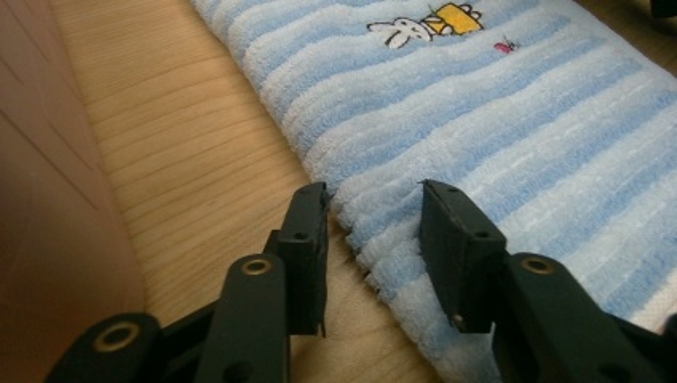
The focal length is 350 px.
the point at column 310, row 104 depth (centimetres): 12.2
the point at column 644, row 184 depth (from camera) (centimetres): 10.7
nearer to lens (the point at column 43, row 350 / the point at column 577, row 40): point at column 43, row 350
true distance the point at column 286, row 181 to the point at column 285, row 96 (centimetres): 3.1
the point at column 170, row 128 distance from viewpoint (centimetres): 13.6
